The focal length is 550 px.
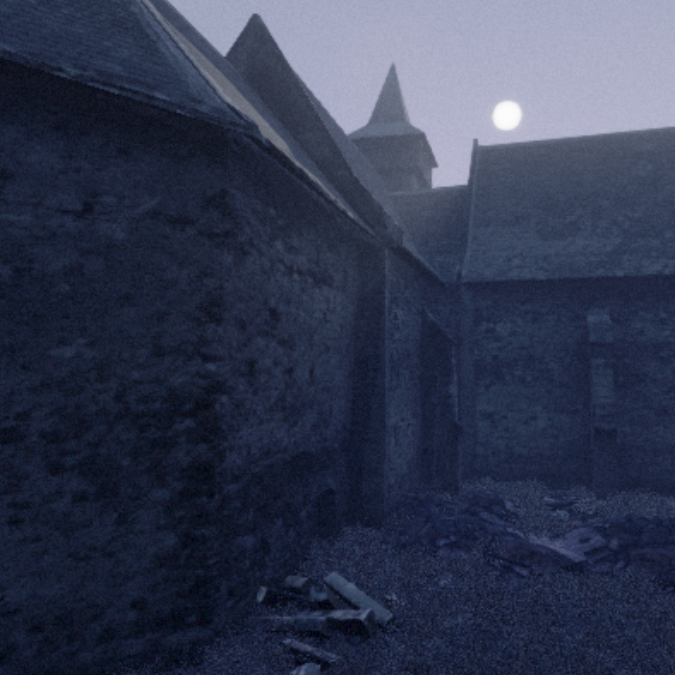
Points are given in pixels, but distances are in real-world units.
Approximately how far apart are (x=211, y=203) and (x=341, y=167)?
676 centimetres

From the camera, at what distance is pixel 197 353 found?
24.5 feet

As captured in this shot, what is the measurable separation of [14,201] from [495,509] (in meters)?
11.8

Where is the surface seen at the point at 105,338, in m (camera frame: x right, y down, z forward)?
(-2.79, -0.01, 6.96)

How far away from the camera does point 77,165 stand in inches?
271

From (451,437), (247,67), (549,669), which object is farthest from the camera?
(451,437)

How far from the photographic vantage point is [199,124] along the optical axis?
760 centimetres

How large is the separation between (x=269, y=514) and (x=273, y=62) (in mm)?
11787

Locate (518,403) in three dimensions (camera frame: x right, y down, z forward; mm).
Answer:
(6011, 2145, 17768)

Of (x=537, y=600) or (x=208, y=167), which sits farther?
(x=537, y=600)

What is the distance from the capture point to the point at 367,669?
6.69m

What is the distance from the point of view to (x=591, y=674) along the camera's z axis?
21.7 ft

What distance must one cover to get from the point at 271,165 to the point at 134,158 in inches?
95.8

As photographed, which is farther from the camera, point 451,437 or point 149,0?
point 451,437

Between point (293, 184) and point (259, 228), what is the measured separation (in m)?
1.64

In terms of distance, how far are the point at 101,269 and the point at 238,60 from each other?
10.7m

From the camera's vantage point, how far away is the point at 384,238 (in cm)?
1315

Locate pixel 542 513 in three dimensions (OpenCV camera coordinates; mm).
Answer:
(5236, 4430, 13762)

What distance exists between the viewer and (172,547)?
722 cm

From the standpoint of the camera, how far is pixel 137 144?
7.22 m

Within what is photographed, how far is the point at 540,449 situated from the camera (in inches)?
687

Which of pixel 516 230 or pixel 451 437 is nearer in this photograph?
pixel 451 437

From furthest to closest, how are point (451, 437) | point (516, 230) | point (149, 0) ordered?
point (516, 230) > point (451, 437) > point (149, 0)
